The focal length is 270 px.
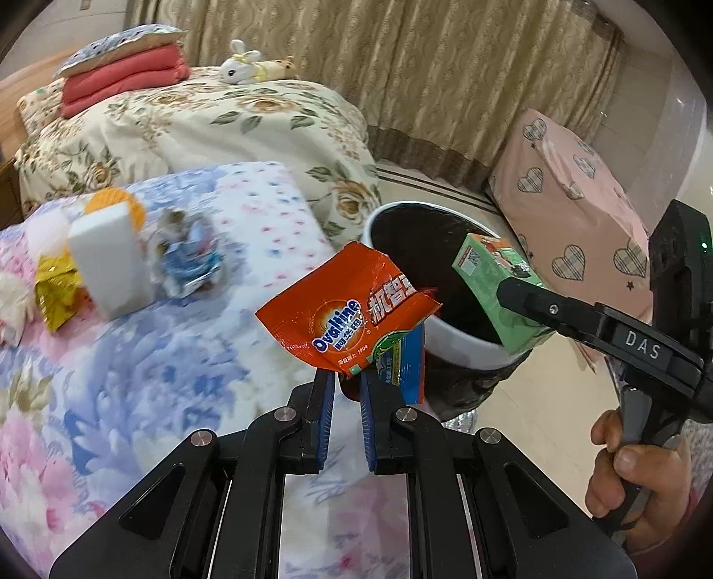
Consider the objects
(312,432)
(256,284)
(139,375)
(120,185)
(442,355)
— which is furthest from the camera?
(120,185)

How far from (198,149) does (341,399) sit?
0.703 m

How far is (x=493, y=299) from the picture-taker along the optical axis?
157 millimetres

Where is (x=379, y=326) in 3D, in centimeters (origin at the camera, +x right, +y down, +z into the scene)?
(1.4, 1.3, 10.4)

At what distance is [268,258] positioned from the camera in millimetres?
234

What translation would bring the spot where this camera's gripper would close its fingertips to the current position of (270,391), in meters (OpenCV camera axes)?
(-0.045, 0.026, 0.029)

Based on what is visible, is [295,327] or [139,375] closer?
[295,327]

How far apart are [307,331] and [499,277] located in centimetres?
12.6

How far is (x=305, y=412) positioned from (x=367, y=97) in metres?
1.779

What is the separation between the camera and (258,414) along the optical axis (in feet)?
0.484

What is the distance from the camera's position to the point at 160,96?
1.797ft

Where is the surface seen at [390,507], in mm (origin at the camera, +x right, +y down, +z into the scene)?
(28, 125, 123)

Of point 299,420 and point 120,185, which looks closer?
point 299,420

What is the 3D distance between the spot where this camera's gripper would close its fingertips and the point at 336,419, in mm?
49

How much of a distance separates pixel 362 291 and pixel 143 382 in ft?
0.504

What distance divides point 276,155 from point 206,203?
409 millimetres

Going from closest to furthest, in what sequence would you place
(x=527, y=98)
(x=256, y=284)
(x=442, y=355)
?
(x=442, y=355) → (x=256, y=284) → (x=527, y=98)

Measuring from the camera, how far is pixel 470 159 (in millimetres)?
1630

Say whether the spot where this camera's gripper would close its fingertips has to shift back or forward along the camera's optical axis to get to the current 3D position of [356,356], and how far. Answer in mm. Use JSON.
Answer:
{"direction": "back", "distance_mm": 25}

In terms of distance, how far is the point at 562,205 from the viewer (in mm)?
1059

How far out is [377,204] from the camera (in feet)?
2.261

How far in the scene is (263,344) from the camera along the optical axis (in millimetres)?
180

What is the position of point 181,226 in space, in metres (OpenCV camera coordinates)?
(-0.126, -0.052, 0.184)

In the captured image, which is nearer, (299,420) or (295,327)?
(299,420)

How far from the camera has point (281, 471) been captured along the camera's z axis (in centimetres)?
6.3

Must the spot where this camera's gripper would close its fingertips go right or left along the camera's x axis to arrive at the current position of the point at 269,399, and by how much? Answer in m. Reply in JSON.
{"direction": "left", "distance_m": 0.045}

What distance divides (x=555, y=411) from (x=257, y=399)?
1125 mm
